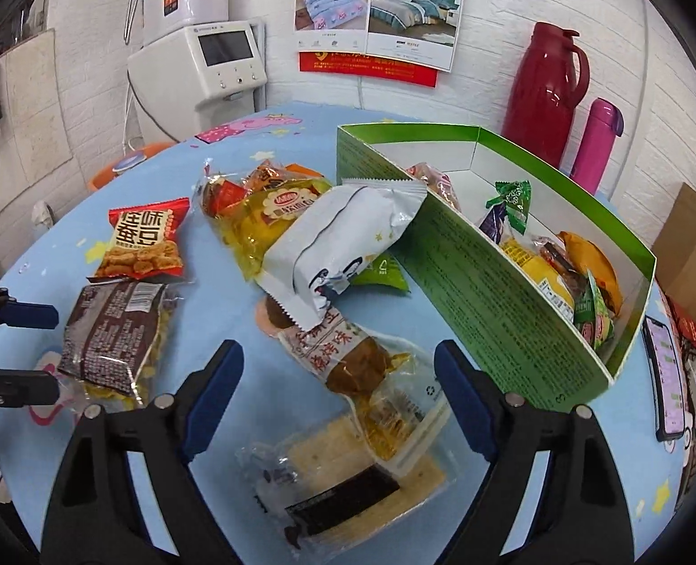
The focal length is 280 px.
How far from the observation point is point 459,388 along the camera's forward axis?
3.32 inches

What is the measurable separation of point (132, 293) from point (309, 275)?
0.391ft

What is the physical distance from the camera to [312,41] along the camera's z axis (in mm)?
472

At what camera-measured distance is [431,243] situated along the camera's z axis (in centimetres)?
16.0

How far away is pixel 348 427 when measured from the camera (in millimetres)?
113

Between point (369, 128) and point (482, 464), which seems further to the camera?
point (369, 128)

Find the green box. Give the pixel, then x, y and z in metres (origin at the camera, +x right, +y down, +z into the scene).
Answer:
(485, 275), at (0.068, -0.003, 0.126)

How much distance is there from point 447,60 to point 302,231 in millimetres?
534

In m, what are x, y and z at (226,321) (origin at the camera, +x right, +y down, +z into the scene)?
(-0.076, 0.025, 0.161)

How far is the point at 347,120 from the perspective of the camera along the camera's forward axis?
48.9 centimetres

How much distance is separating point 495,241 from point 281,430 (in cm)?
18.2

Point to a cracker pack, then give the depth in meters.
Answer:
(350, 477), 0.095 meters

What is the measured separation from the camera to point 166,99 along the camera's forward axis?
0.51m

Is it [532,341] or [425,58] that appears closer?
[532,341]

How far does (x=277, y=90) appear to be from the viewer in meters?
0.63

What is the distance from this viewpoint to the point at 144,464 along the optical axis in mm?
92

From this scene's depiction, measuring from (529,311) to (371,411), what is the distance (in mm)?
84

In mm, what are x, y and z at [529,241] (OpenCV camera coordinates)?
(185, -39, 235)

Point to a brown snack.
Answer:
(354, 369)

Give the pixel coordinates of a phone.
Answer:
(669, 378)

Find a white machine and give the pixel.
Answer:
[206,64]

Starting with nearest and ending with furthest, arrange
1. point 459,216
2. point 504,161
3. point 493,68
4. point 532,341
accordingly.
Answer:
1. point 532,341
2. point 459,216
3. point 504,161
4. point 493,68
